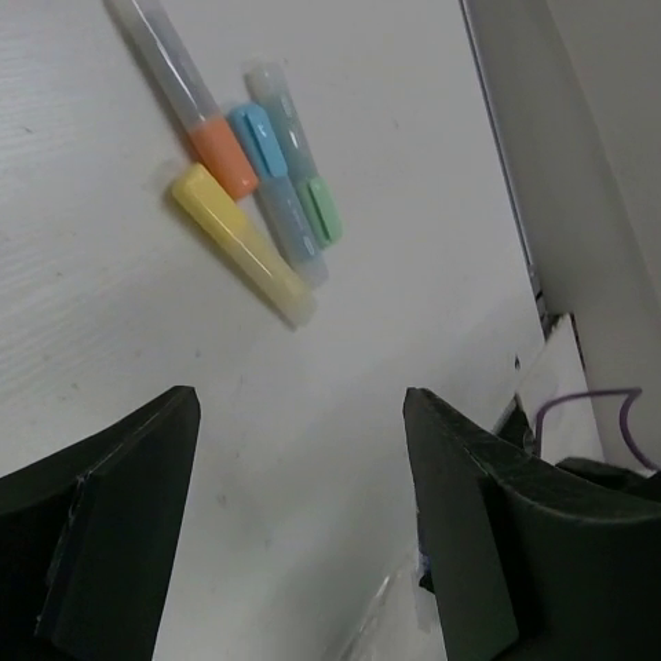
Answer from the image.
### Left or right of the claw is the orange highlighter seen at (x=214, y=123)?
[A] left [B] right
A

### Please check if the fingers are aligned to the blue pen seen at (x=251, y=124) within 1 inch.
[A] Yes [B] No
B

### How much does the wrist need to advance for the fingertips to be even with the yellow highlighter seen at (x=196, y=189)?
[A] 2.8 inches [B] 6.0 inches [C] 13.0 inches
B

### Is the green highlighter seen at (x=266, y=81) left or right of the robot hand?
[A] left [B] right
A

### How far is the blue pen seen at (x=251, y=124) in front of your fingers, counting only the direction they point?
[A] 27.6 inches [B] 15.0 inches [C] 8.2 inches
C

